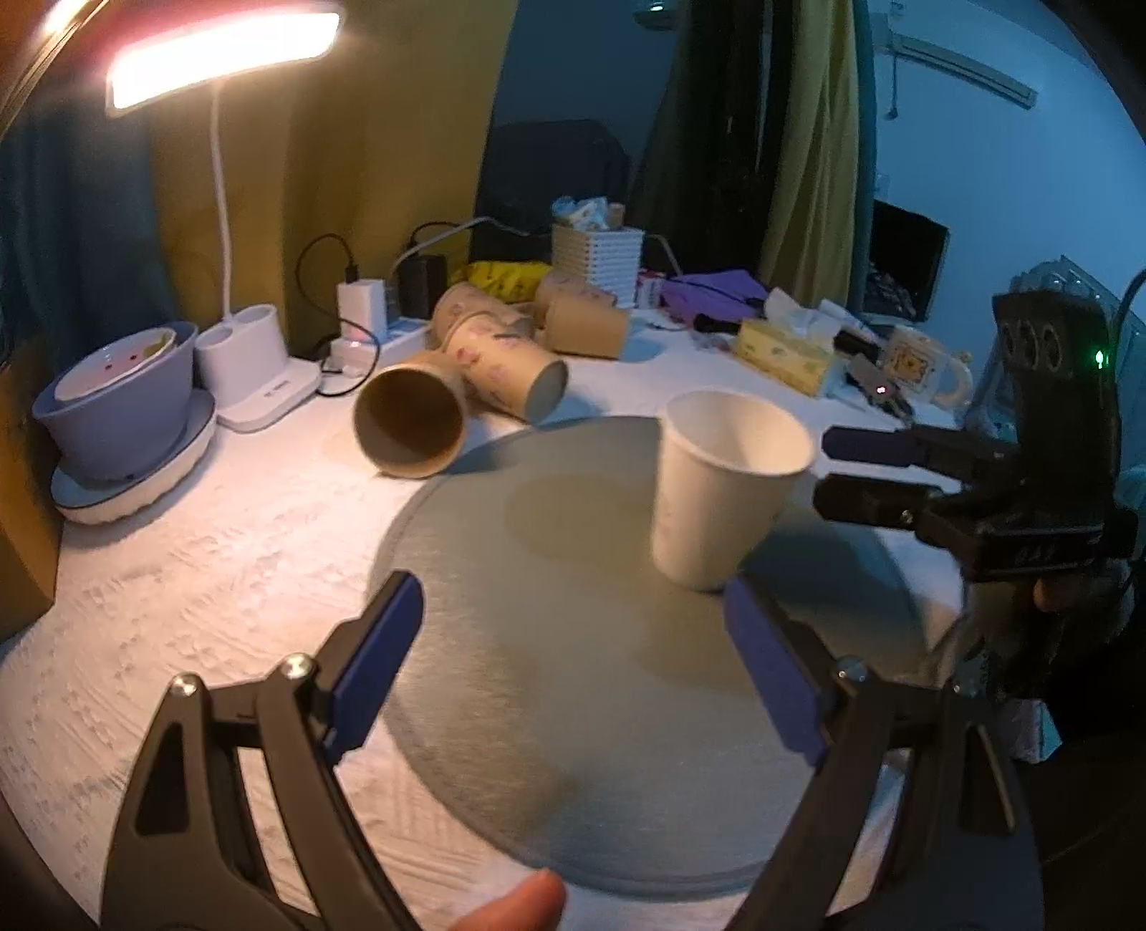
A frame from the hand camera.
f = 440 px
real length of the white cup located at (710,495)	10.0 centimeters
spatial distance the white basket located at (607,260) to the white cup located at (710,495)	46.0 centimeters
